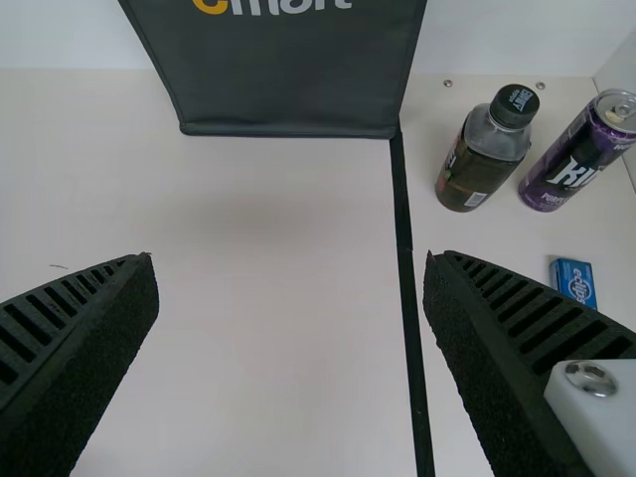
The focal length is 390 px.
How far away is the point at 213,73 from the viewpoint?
0.45 metres

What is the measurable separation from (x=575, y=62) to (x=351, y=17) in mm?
396

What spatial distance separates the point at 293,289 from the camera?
452 mm

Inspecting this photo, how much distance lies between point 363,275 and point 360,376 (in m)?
0.11

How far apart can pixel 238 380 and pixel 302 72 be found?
348mm

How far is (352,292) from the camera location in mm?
451

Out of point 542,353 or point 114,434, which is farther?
point 114,434

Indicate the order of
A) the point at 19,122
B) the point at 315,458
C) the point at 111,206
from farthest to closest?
the point at 19,122 > the point at 111,206 > the point at 315,458

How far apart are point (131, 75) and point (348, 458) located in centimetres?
59.8

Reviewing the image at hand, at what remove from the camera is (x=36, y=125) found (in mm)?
547

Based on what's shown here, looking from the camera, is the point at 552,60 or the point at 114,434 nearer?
the point at 114,434

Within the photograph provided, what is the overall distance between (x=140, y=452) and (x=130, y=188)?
311 millimetres

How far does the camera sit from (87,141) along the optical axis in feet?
1.76

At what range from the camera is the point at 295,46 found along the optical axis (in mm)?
415

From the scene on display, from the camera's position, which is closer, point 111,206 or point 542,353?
point 542,353

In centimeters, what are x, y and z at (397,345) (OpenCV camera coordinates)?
(8.7, 11.7, 42.7)

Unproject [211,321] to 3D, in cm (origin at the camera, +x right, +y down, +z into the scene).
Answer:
(-12.0, 9.3, 43.6)

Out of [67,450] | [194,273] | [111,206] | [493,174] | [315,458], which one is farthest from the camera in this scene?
[111,206]

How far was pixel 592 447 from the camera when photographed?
0.05 m

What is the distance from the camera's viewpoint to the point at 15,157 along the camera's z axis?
0.52 meters

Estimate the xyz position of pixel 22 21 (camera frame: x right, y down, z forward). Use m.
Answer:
(-0.402, -0.293, 0.524)

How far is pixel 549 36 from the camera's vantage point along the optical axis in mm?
533

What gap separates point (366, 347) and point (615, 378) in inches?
14.90
